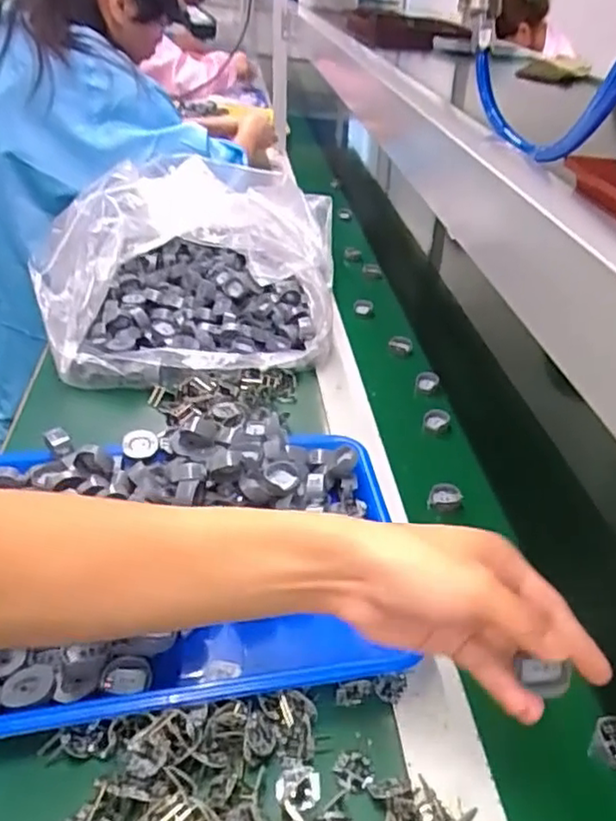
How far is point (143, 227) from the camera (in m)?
0.719
